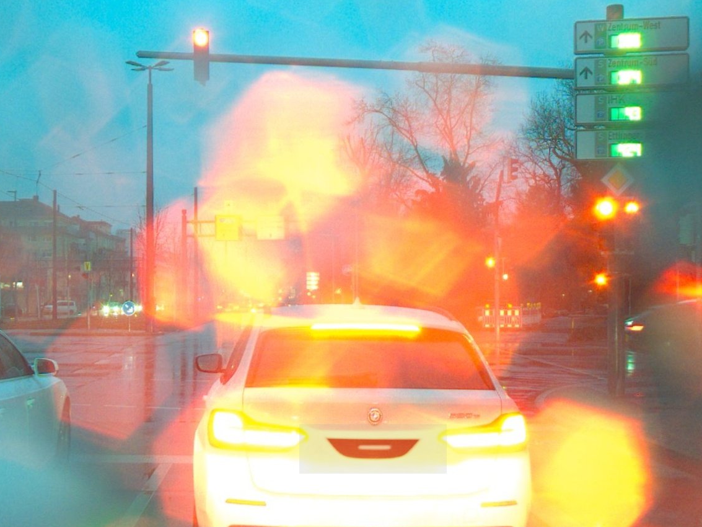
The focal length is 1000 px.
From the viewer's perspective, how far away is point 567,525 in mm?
4820

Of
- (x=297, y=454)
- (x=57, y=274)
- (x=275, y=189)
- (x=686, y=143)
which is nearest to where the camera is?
(x=297, y=454)

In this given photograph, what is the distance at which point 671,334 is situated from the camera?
25.8 metres

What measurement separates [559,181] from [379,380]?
41.1 ft

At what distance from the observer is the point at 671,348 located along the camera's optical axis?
25737 millimetres

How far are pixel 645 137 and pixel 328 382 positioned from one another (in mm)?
12914

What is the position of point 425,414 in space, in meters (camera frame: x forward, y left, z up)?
(4.85, -0.36, -0.70)

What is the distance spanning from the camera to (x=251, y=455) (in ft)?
15.8

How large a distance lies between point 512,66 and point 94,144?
30210 mm

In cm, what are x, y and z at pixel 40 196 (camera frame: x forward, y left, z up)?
(4727, 1486, 304)

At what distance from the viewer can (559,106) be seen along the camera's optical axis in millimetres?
16774

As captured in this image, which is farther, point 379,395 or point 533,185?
point 533,185

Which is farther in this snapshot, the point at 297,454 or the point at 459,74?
the point at 459,74

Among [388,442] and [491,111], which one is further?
[491,111]

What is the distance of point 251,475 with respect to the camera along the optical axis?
4782 millimetres

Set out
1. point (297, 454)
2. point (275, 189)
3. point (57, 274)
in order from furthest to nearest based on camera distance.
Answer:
point (275, 189) → point (57, 274) → point (297, 454)

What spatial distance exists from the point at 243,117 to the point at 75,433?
6107cm

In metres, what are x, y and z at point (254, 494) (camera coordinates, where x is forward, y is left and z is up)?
(4.73, 0.46, -1.05)

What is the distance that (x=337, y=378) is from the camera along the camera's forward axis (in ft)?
16.0

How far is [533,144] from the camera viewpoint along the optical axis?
16.9 m

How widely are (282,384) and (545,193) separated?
41.5 feet

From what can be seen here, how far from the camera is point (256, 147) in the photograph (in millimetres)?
68792

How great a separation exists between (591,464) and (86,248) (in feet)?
149
